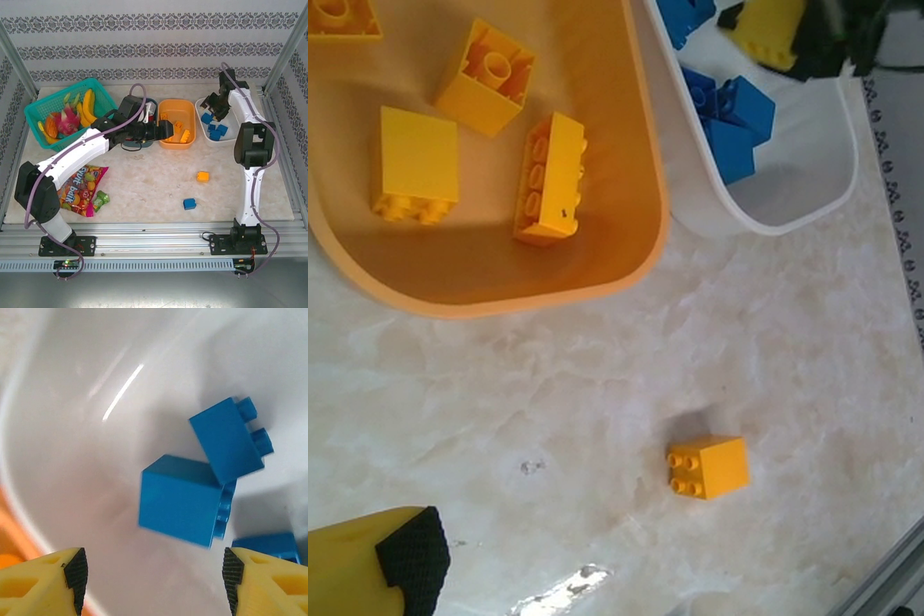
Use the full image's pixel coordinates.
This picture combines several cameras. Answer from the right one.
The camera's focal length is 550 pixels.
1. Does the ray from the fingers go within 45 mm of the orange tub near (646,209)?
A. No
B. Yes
B
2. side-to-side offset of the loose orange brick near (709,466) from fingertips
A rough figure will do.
12 mm right
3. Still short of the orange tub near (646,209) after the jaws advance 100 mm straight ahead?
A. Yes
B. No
A
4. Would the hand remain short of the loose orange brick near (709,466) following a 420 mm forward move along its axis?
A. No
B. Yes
A
